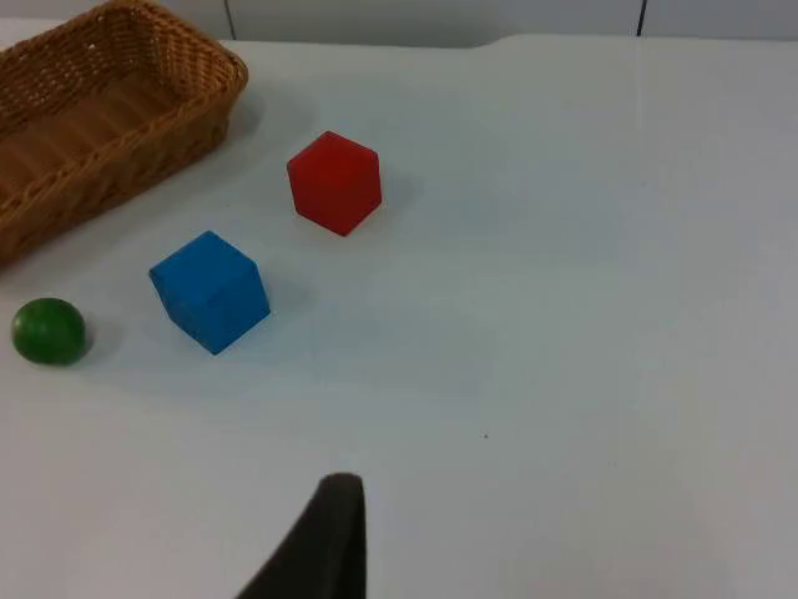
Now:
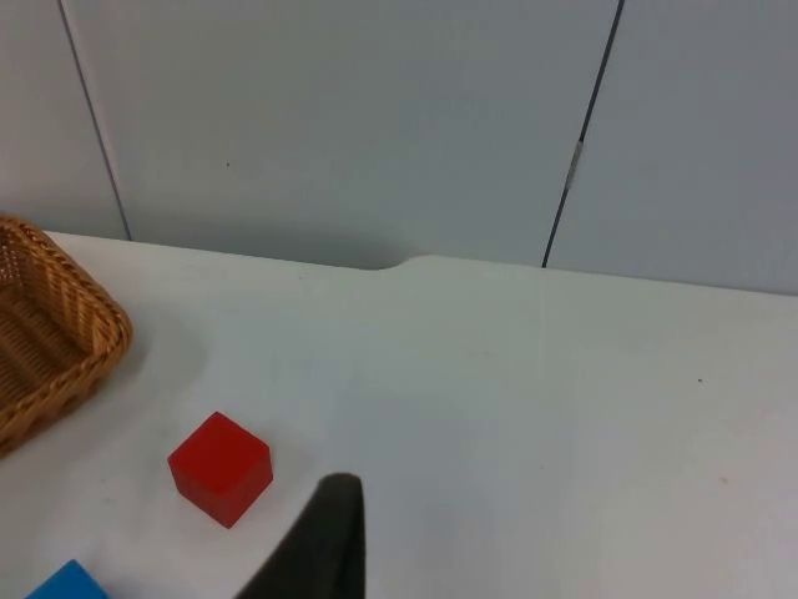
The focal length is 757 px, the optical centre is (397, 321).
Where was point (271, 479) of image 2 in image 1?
[379, 201]
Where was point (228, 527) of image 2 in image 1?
[342, 235]
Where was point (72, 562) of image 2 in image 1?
[208, 232]
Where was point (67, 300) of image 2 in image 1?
[188, 63]
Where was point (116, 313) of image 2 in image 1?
[233, 58]
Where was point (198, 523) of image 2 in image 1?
[316, 234]
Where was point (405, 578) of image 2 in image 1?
[510, 268]
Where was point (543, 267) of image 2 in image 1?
[637, 36]
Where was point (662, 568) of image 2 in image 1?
[768, 254]
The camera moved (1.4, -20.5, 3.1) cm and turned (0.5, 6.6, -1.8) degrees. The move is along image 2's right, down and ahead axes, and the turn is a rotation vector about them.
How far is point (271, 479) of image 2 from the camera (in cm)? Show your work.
Match in image 1: (379, 201)
Lens distortion: small
Corrected for the turn = (379, 201) rotated by (-0.5, -6.6, 1.8) degrees = (295, 205)
Disparity in y = 205 − 479 = -274 px
Pixels from centre = 205 − 321 = -116 px
Depth = (focal length × move down − pixels from centre × move ahead) ÷ disparity = (757 × (-20.5) − (-116) × 3.1) ÷ (-274) = (-15518.5 − (-359.6)) ÷ (-274) = -15158.9 ÷ (-274) = 55.3 cm
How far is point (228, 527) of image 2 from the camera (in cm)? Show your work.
Match in image 1: (342, 235)
Lens distortion: small
Corrected for the turn = (342, 235) rotated by (-0.5, -6.6, 1.8) degrees = (256, 237)
Disparity in y = 237 − 527 = -290 px
Pixels from centre = 237 − 321 = -84 px
Depth = (focal length × move down − pixels from centre × move ahead) ÷ disparity = (757 × (-20.5) − (-84) × 3.1) ÷ (-290) = (-15518.5 − (-260.4)) ÷ (-290) = -15258.1 ÷ (-290) = 52.6 cm
